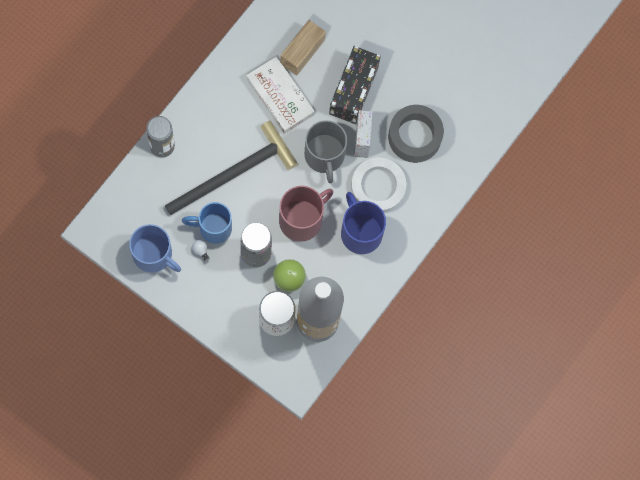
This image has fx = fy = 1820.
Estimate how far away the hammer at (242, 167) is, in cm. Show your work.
Physical span: about 28.4 cm
Opposite edges: (170, 214), (283, 142)
Apparent span = sqrt((283 - 170)^2 + (214 - 142)^2) = 134 px
Depth = focal length * physical span / apparent span = 1820 * 28.4 / 134 = 385.7 cm
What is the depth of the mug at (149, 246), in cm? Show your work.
Physical span: about 9.8 cm
Opposite edges: (142, 226), (159, 270)
Apparent span = sqrt((159 - 142)^2 + (270 - 226)^2) = 47 px
Depth = focal length * physical span / apparent span = 1820 * 9.8 / 47 = 379.5 cm
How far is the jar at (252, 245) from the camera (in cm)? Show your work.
Physical span: about 6.3 cm
Opposite edges: (240, 245), (271, 245)
Apparent span = 271 - 240 = 31 px
Depth = focal length * physical span / apparent span = 1820 * 6.3 / 31 = 369.9 cm
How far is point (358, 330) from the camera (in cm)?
378.3
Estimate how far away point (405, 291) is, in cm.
458.6
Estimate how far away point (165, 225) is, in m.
3.822
